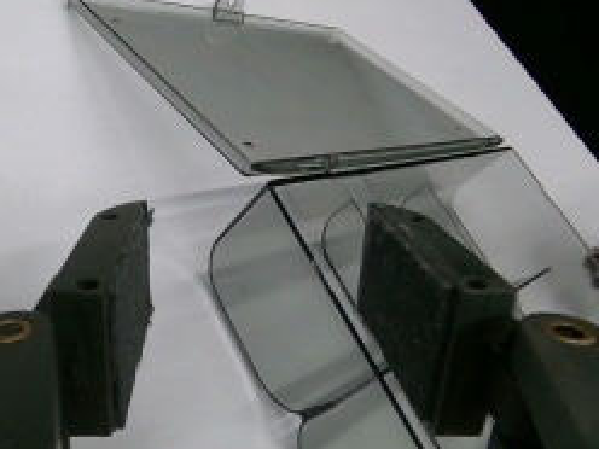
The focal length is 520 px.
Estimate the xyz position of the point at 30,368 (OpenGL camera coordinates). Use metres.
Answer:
(-0.033, -0.018, -0.060)

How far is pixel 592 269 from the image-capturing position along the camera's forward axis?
0.268 meters

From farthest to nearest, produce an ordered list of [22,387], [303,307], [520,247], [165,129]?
1. [520,247]
2. [165,129]
3. [303,307]
4. [22,387]

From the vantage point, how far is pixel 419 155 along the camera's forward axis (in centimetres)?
21.5

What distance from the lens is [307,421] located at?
0.498ft

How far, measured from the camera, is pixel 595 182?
1.704ft

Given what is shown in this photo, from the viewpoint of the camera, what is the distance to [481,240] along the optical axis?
0.297 m

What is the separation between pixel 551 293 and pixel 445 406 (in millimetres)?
218

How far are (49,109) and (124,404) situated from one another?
125 mm

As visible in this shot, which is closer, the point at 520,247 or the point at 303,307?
the point at 303,307

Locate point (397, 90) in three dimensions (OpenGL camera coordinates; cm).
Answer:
(5.2, 7.3, -29.9)

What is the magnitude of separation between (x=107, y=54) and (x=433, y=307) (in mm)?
174

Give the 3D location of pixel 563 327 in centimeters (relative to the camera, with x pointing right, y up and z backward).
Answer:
(3.6, -1.4, -7.8)

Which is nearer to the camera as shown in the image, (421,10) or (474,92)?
(474,92)

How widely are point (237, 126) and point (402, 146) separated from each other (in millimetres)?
74

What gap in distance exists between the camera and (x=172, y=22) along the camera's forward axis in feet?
0.772

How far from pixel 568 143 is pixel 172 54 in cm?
44.6

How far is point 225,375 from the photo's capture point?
6.23 inches

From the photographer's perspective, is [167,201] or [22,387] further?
[167,201]

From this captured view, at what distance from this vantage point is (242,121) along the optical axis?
175 millimetres

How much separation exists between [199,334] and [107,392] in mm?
85

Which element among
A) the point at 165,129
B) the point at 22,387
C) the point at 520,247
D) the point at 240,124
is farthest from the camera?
the point at 520,247

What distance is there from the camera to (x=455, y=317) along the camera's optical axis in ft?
0.265
